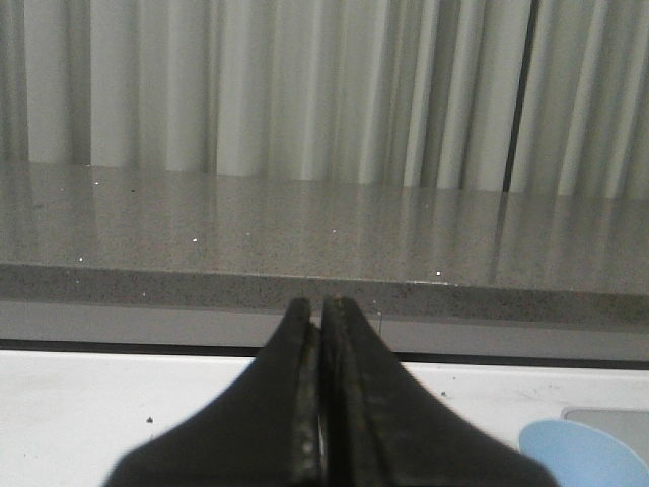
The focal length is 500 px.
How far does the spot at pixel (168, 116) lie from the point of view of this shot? Around 1.034 metres
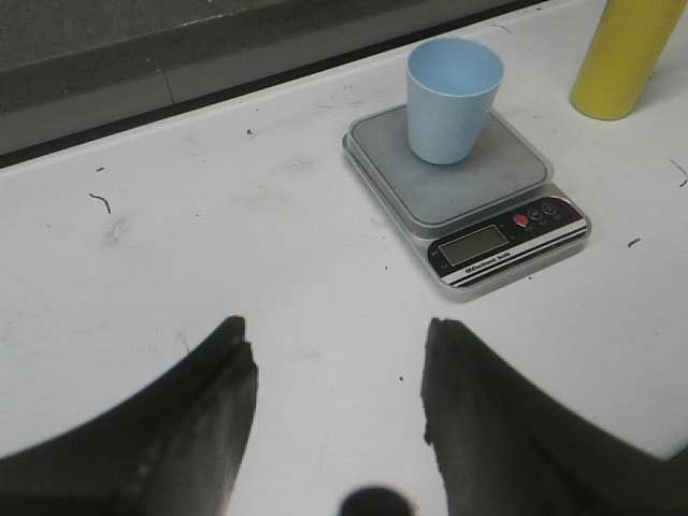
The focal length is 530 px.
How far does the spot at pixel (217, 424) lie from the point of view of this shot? Around 0.093 metres
